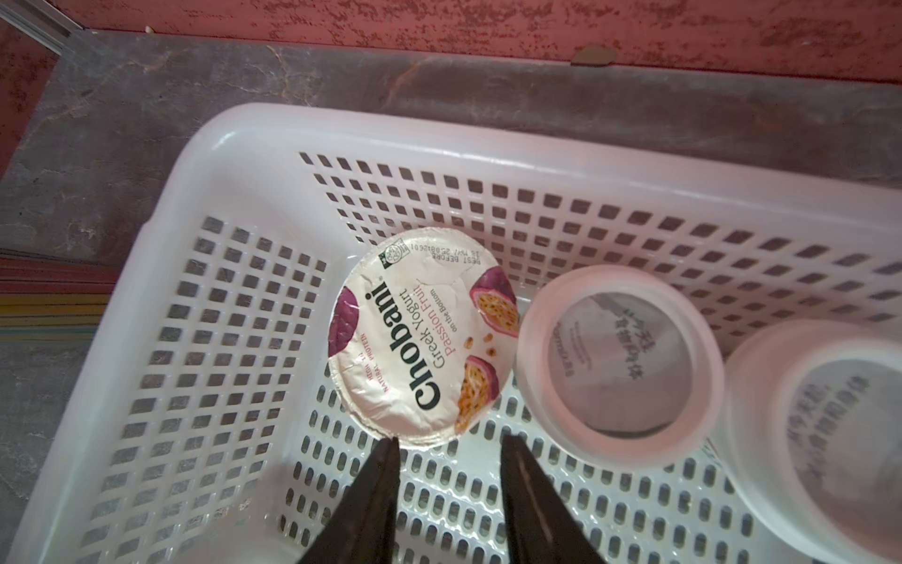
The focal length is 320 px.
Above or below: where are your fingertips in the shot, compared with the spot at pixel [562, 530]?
above
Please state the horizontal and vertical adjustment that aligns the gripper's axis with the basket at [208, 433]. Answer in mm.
129 millimeters to the left, then 59 millimeters down
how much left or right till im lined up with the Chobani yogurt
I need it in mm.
11 millimeters to the left
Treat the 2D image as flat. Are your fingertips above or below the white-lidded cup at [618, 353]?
below
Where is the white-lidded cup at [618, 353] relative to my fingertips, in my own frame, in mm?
67 millimeters to the right, then 8 millimeters up, then 36 millimeters forward
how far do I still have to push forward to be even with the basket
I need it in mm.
54 millimeters
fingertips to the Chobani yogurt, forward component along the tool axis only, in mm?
65 millimeters
